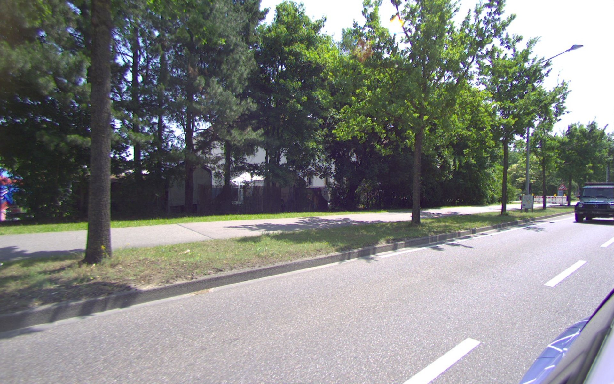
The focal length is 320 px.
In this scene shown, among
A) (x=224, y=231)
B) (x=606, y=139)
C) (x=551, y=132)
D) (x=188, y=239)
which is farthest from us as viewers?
(x=606, y=139)

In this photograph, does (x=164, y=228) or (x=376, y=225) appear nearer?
(x=164, y=228)

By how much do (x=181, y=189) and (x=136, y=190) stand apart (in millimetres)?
4443

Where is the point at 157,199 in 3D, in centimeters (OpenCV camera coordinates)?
(-801, 61, 1751)

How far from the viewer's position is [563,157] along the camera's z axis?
1232 inches

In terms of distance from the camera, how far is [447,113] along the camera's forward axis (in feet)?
47.1

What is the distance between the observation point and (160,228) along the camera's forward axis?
912 cm

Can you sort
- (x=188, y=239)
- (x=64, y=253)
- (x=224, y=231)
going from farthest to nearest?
(x=224, y=231) > (x=188, y=239) > (x=64, y=253)

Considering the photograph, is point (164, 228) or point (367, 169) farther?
point (367, 169)

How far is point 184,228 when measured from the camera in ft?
30.9

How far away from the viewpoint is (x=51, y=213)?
1453 centimetres

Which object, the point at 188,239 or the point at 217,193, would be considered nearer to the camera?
the point at 188,239

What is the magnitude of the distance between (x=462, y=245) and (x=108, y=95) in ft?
28.8

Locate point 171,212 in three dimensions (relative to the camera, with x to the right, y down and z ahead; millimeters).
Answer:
(-7329, 1305, 17679)

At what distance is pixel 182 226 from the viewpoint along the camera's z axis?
9.76 meters

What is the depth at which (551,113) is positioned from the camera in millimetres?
18661

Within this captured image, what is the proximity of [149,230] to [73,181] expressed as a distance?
506 inches

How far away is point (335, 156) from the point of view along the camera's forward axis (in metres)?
21.8

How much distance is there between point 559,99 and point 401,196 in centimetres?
1407

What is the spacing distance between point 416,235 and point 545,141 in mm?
22367

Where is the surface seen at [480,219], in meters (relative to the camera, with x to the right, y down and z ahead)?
(8.26, 1.38, 14.80)

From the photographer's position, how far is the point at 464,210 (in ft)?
67.0

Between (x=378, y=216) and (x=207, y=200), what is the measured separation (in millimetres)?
10318
